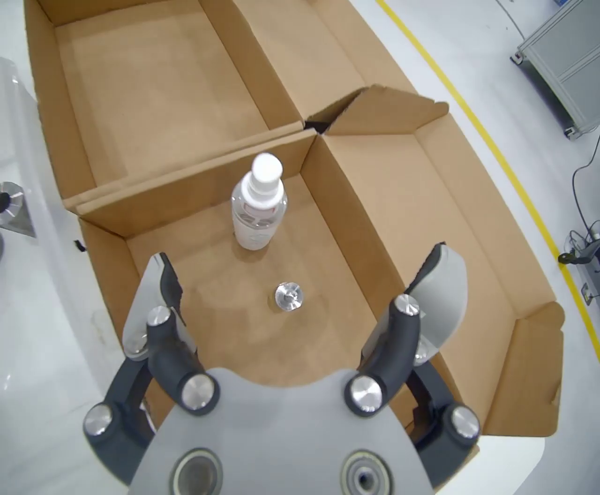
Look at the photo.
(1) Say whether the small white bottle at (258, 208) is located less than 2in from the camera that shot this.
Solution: No
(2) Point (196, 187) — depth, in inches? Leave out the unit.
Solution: 8.0
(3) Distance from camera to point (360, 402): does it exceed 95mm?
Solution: No
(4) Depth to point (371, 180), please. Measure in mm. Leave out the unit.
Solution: 229
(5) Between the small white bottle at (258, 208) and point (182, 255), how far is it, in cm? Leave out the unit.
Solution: 13.3
